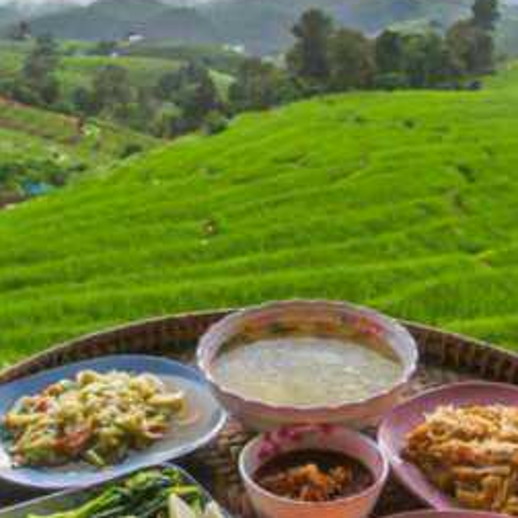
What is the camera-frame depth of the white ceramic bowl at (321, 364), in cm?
68.0
